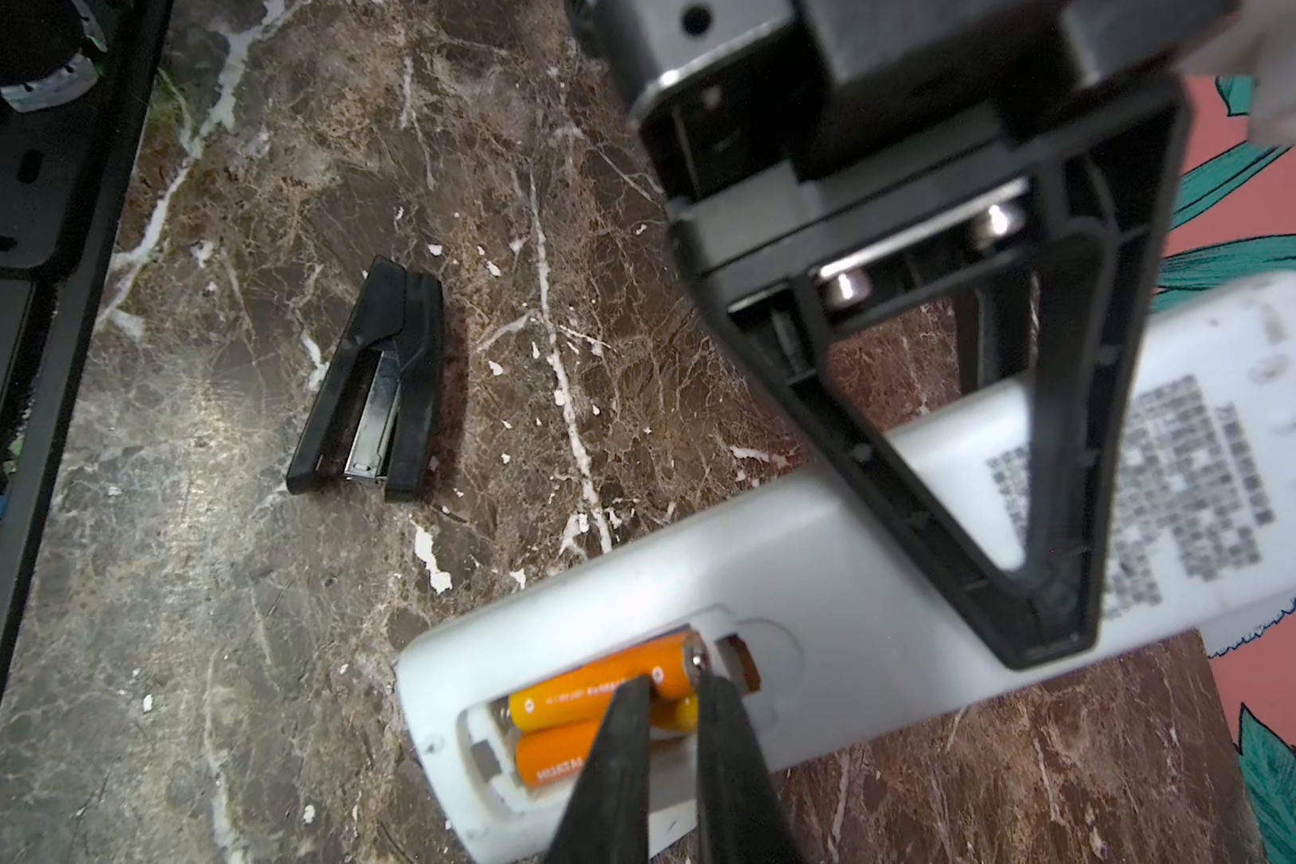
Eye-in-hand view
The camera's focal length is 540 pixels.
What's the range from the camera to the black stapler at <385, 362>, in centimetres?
Around 24.2cm
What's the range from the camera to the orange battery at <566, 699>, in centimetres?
Around 10.4cm
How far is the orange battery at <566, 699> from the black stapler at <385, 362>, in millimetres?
Around 190mm
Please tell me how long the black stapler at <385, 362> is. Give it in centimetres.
Around 9.3cm
